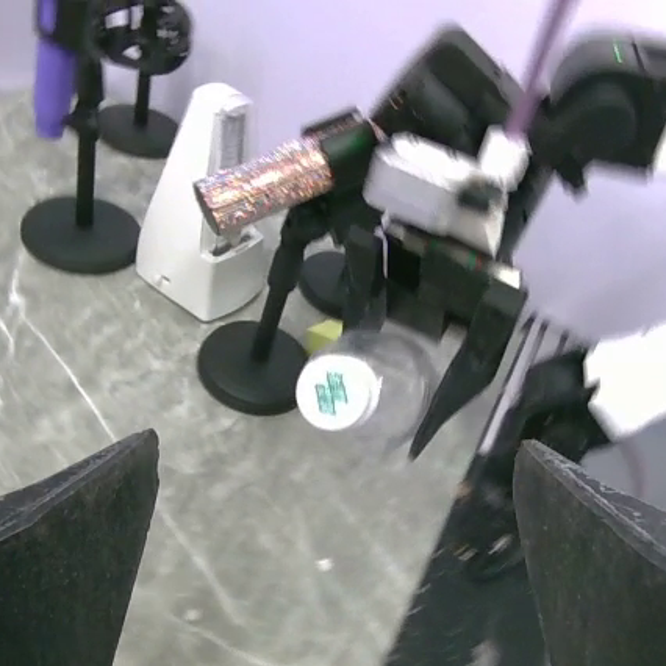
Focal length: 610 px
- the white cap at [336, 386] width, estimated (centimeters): 3.1
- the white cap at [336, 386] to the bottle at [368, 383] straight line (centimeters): 1.2
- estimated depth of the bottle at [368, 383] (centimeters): 24.1
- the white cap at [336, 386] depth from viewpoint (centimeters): 24.0
